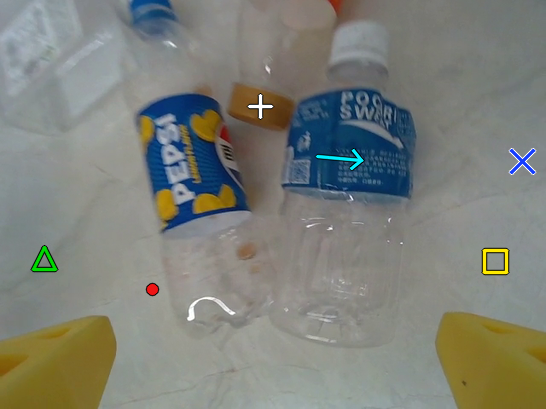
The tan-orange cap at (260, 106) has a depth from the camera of 0.19 meters.
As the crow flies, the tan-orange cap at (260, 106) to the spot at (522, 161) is 0.14 meters.
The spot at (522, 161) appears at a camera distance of 0.17 meters.
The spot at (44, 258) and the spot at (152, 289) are 0.13 meters apart.
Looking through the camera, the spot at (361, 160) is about 0.15 meters away.
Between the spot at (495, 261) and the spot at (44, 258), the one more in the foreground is the spot at (495, 261).
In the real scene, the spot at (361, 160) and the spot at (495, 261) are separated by 0.10 meters, point to point.
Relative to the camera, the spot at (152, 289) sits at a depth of 0.26 meters.
